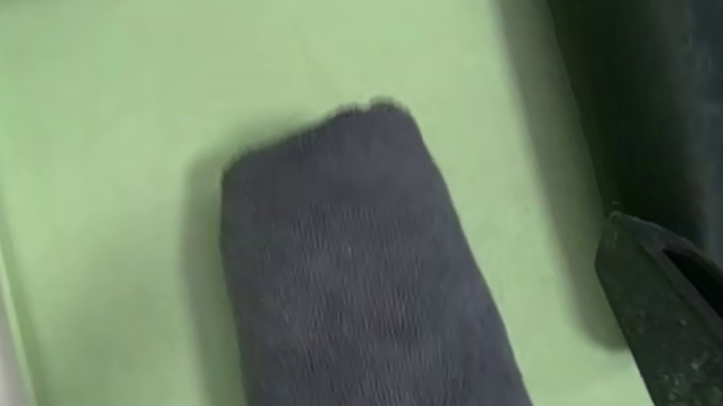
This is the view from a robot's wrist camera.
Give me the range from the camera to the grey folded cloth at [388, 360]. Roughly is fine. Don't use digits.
Nine inches
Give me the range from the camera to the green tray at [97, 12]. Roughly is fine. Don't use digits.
Eleven inches
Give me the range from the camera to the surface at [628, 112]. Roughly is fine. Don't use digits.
Ten inches
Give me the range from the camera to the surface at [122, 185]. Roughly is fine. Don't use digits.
Ten inches
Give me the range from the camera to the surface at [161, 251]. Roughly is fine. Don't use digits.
Ten inches
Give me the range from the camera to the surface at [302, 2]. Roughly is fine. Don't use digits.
Eleven inches
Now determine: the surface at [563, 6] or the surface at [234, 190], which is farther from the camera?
The surface at [563, 6]
